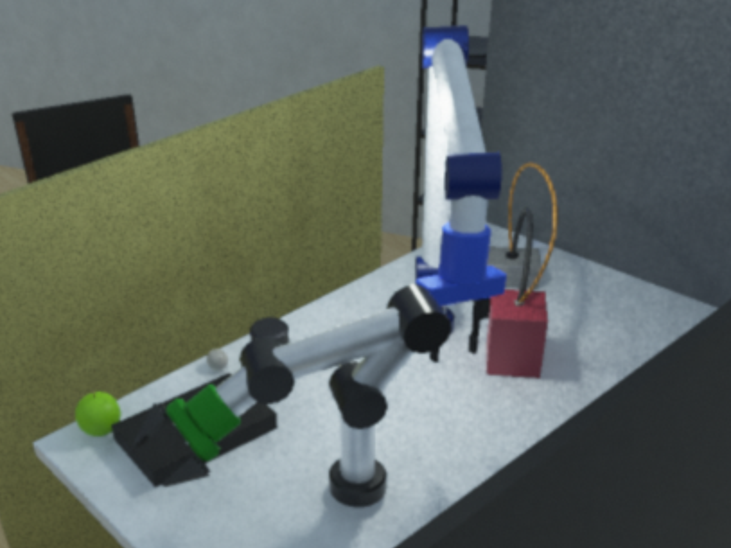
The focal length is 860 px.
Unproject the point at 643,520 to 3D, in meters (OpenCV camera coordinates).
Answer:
(0.341, 0.305, 1.093)

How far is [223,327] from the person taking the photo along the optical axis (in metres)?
2.01

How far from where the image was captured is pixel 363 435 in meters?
1.18

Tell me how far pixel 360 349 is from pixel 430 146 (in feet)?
1.56

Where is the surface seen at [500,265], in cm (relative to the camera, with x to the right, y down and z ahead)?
(26.1, -1.5, 174.8)

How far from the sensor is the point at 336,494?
4.020 feet

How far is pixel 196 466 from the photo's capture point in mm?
1105

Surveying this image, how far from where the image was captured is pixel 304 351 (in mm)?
1131

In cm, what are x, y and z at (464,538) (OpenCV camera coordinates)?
(8.7, 23.2, 75.5)

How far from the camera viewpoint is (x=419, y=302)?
1.11 meters

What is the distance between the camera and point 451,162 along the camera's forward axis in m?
1.16

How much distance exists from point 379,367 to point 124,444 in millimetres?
454

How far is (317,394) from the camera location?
145.8cm

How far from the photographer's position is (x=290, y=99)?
6.307 feet
